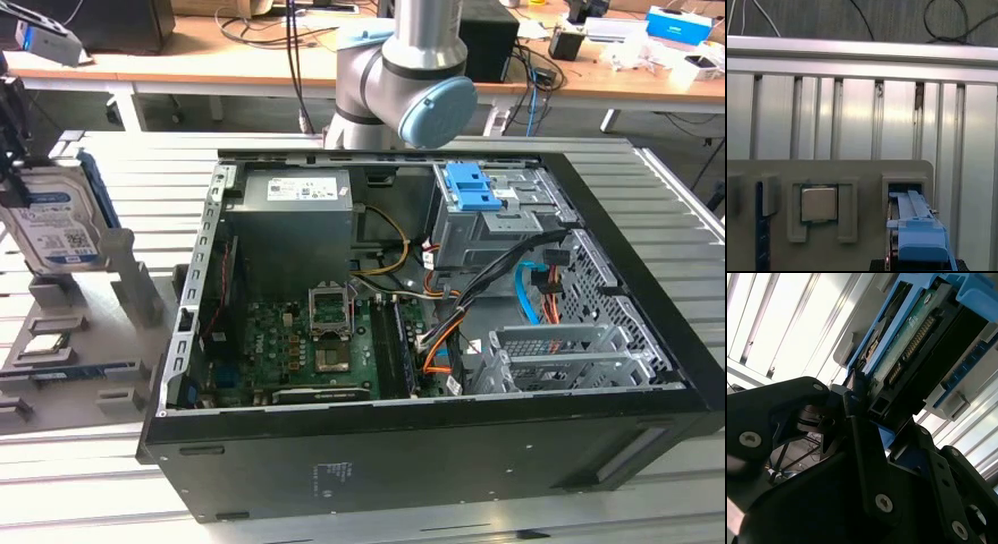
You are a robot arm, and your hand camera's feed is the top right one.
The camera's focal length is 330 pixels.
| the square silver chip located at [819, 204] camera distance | 12.1 in |
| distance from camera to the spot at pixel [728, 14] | 49.0 in |
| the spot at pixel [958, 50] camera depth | 12.6 in |
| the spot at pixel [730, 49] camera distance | 13.5 in |
